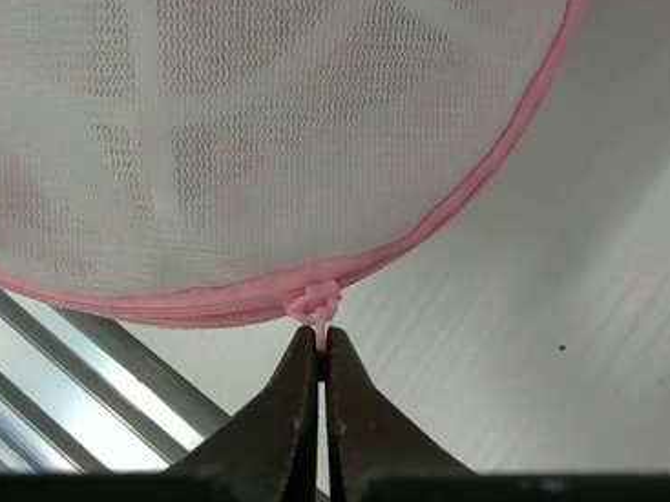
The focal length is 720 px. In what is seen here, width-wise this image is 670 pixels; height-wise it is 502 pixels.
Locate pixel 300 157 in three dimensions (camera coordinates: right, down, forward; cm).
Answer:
(-0.6, -1.6, 12.1)

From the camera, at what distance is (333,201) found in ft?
0.412

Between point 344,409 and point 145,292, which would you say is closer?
point 344,409

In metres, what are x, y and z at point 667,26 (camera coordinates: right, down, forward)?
(0.096, -0.065, 0.204)

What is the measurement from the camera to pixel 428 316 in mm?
235

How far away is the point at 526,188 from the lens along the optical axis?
221mm

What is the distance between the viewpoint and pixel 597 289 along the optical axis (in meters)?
0.218

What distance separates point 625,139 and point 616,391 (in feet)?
0.251

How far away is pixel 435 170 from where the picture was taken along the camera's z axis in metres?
0.130

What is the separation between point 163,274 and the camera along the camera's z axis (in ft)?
0.414

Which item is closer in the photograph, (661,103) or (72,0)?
(72,0)

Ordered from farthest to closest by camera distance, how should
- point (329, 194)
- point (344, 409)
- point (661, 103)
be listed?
point (661, 103)
point (329, 194)
point (344, 409)

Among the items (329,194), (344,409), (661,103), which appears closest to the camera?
(344,409)

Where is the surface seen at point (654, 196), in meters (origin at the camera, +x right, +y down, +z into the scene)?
(0.094, -0.016, 0.210)

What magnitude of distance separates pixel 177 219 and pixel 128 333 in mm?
163

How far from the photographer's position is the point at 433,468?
0.262 feet

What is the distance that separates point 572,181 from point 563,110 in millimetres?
22

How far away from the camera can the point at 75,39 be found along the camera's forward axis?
4.37 inches

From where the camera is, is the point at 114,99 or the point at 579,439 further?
the point at 579,439

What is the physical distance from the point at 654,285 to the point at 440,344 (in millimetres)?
67

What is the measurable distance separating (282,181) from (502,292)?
124 mm

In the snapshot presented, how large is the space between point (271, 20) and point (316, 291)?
4.8 cm

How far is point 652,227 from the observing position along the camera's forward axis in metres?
0.211
